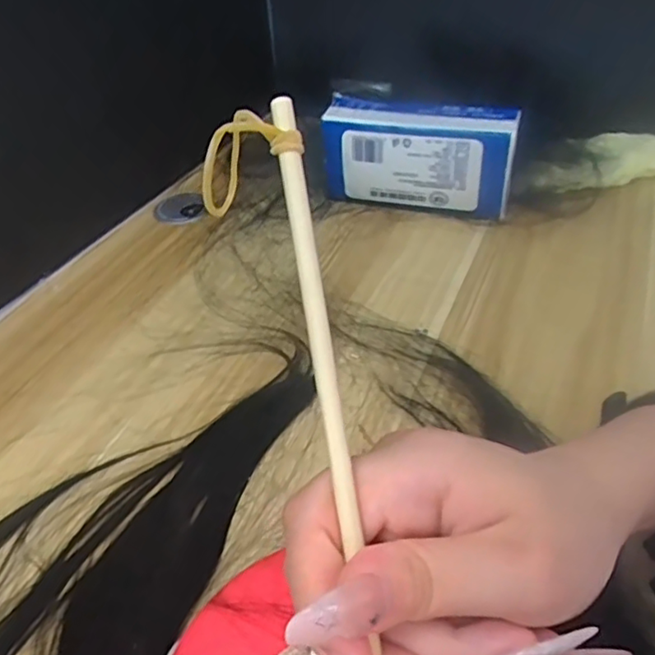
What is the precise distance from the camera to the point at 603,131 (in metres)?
0.68

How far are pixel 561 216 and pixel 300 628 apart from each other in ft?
1.78

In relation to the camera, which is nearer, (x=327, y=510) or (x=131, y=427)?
(x=327, y=510)

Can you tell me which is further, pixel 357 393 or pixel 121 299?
pixel 121 299

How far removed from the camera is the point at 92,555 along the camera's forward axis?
34.8cm

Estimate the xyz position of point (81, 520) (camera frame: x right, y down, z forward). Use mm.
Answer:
(-145, 114, 365)

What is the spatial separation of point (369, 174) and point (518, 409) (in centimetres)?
28.9

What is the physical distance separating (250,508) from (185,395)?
11.0cm

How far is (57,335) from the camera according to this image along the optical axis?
496 millimetres

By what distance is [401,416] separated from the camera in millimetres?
413

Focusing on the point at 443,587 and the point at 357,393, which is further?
the point at 357,393

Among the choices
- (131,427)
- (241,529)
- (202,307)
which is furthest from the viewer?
(202,307)

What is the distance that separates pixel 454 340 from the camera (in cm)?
46.8

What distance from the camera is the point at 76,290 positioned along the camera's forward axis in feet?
1.76

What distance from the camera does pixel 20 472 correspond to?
1.287 ft

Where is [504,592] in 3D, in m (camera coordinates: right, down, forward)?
(0.046, 0.069, 0.161)

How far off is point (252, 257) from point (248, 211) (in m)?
0.07

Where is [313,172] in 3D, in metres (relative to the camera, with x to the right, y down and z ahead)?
(-0.014, -0.158, 0.627)

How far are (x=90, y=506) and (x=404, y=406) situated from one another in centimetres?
20.8

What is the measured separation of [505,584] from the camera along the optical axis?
0.16 meters

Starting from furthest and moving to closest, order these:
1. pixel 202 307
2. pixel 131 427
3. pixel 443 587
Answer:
pixel 202 307, pixel 131 427, pixel 443 587

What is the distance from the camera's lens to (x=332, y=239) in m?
0.56

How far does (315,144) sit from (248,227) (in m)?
0.10
